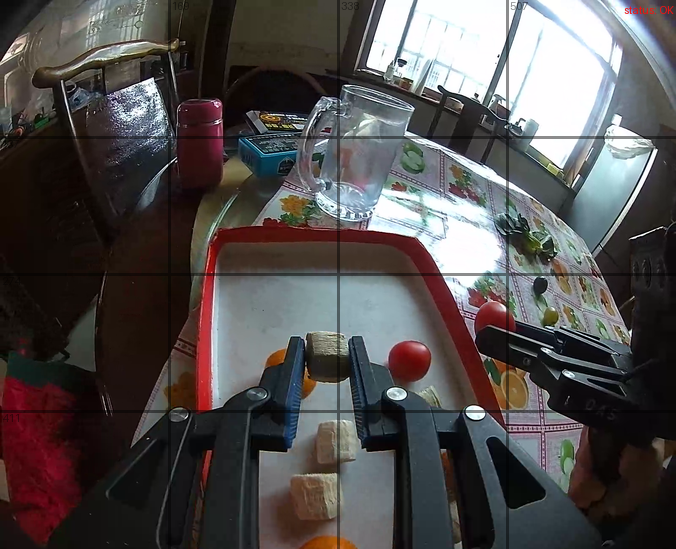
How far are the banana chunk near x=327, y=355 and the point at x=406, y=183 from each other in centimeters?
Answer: ~37 centimeters.
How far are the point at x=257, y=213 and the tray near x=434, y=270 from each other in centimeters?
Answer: ~20 centimeters.
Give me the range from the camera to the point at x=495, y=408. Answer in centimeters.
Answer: ~15 centimeters.
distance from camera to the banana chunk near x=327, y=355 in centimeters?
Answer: ~11 centimeters.
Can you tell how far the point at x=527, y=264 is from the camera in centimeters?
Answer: ~36 centimeters.
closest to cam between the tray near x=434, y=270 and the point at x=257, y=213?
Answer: The tray near x=434, y=270.
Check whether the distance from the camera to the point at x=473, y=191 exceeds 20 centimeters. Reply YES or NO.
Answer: YES.
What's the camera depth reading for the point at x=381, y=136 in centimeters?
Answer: ~24 centimeters.
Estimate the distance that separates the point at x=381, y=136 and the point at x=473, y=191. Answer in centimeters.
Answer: ~30 centimeters.
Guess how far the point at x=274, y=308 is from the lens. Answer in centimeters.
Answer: ~20 centimeters.
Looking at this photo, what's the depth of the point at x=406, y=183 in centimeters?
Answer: ~40 centimeters.
